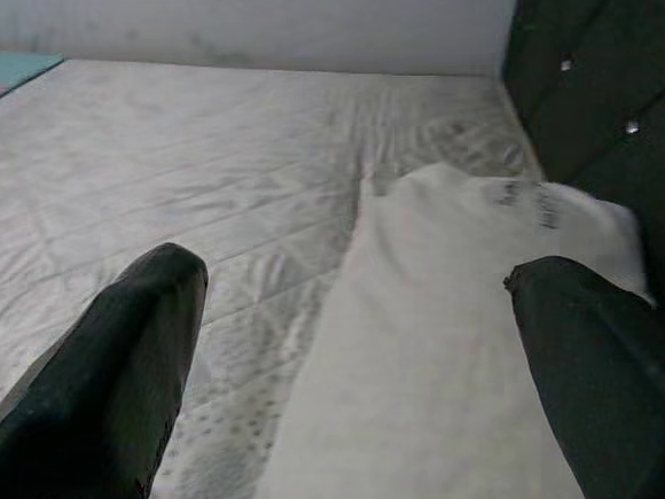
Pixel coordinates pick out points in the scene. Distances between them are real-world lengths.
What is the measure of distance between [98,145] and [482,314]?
0.85 meters

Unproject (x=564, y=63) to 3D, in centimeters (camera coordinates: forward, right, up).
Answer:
(77.9, 38.4, 30.7)

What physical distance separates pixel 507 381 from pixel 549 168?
1.935 ft

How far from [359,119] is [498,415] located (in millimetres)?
797

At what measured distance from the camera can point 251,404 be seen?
19.21 inches

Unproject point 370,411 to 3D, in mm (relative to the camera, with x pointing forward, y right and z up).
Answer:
(323, 27, -112)

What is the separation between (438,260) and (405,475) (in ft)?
0.66

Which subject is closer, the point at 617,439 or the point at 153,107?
the point at 617,439

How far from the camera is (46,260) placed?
0.66m

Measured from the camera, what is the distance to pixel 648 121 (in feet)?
1.76

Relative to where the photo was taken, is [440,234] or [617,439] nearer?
[617,439]

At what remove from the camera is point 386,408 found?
0.32 metres

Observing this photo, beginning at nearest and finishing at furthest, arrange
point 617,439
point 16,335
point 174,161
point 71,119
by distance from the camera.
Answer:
point 617,439 → point 16,335 → point 174,161 → point 71,119

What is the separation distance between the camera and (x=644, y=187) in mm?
531

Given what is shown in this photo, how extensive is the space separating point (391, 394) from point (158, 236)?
19.46 inches

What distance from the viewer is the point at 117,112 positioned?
1043 mm

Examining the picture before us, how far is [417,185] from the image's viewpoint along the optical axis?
0.58m

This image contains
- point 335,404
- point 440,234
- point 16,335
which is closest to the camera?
point 335,404

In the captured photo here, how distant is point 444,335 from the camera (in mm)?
355

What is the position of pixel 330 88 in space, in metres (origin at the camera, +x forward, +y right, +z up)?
(1.136, -0.003, 0.390)

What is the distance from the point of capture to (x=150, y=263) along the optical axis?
0.279ft
